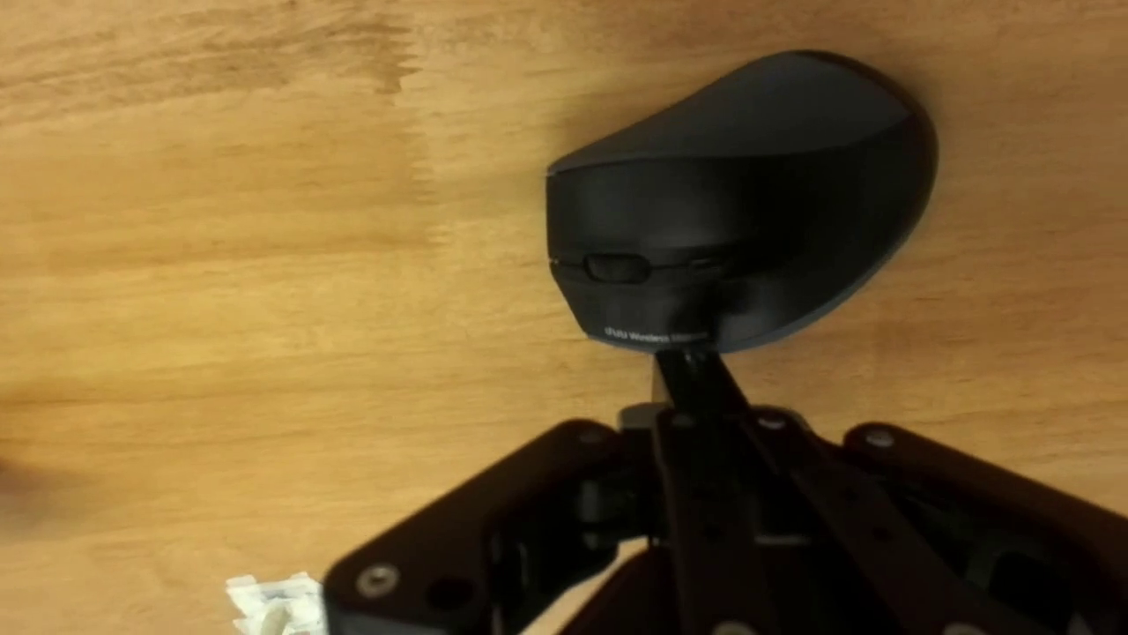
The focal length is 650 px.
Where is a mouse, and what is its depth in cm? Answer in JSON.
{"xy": [734, 210], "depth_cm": 14.6}
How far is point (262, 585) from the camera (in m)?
0.274
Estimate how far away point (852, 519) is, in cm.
9.1
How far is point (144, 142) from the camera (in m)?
0.183
